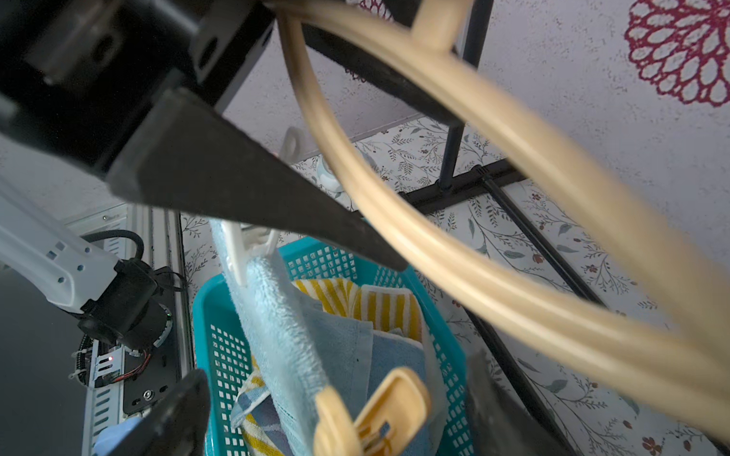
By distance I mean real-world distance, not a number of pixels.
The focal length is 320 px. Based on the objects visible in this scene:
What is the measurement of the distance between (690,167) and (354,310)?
52.8 centimetres

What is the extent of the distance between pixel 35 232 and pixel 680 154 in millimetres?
816

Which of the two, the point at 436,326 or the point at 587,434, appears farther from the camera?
the point at 587,434

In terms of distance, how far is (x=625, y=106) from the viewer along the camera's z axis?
1.787 ft

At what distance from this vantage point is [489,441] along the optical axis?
0.088 metres

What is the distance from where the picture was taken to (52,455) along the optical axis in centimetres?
38.7

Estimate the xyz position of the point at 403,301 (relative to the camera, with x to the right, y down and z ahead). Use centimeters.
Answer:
(4.1, 7.5, 36.7)

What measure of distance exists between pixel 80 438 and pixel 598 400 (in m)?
0.644

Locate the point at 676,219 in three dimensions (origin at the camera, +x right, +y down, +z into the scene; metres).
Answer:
(0.483, -0.015, 0.544)

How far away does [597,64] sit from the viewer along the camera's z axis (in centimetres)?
55.5

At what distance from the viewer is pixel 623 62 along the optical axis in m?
0.522

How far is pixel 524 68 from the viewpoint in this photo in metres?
0.678

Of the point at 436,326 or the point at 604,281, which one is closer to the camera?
the point at 436,326

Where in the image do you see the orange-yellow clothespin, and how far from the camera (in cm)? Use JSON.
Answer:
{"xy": [372, 428], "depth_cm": 9.4}

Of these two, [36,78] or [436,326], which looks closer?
[36,78]

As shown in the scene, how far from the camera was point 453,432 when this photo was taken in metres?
0.377

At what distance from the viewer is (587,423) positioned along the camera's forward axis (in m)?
0.411

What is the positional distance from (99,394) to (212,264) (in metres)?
0.218
